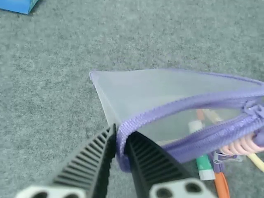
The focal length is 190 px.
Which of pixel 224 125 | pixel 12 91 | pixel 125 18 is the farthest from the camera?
pixel 125 18

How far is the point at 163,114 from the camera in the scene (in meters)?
0.110

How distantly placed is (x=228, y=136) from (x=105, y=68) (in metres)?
0.236

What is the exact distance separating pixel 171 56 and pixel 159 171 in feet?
0.934

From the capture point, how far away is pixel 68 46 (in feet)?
1.081

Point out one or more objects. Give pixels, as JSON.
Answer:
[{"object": "pouch", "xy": [165, 93]}]

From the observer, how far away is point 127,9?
379 millimetres

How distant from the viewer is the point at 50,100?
28.6cm

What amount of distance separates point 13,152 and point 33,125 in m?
0.042

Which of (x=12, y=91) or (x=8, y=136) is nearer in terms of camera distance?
(x=8, y=136)

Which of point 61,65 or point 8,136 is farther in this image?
point 61,65

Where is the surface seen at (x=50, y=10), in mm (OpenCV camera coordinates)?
(-156, -171, 361)

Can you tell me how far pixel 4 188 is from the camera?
23.6 centimetres

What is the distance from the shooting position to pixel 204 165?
25.2 centimetres

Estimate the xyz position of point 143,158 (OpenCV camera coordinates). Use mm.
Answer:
(6, 31, 97)

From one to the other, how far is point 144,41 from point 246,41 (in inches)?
8.01

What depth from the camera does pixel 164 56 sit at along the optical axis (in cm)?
33.9

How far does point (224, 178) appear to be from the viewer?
0.829 ft
